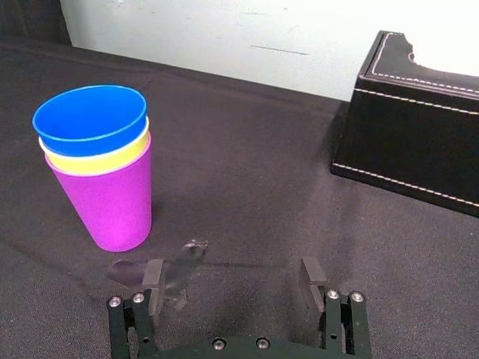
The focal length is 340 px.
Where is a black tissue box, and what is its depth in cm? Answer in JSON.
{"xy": [409, 138], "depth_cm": 25.3}
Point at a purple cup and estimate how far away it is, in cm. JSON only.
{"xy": [110, 201], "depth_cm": 19.9}
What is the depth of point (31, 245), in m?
0.245
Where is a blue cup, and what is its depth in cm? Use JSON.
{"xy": [93, 119], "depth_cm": 21.5}
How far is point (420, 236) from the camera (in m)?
0.249
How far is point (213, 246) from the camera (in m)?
0.243
